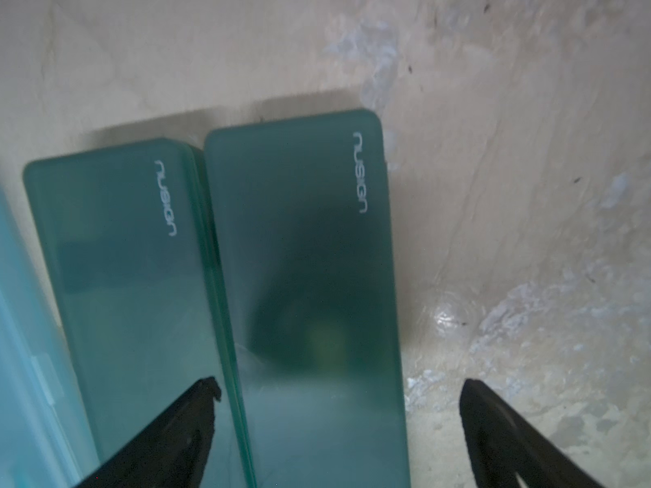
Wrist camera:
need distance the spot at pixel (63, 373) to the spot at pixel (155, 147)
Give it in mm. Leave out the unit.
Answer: 131
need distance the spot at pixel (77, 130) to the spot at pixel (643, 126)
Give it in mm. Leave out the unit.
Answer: 260
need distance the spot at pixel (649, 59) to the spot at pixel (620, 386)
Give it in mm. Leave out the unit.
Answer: 140
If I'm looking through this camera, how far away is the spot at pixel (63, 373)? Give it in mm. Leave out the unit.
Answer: 154
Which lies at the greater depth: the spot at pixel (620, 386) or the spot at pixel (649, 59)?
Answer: spot at pixel (620, 386)
